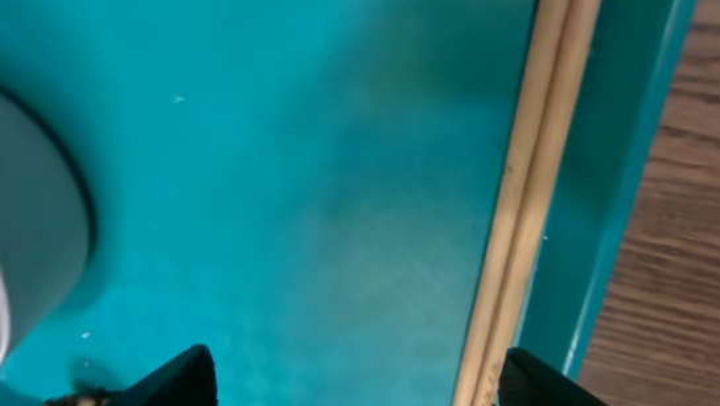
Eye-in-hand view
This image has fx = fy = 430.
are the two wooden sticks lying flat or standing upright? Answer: lying flat, side by side
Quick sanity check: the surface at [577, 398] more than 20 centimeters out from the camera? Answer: No
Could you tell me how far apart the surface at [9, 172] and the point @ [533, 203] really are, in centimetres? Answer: ~16.9 centimeters
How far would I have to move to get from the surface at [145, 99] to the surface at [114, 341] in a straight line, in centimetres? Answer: ~12.1 centimeters
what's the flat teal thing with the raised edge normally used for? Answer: holding or carrying things
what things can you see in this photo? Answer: teal tray, two wooden sticks, grey rounded object, gripper tips, wood surface
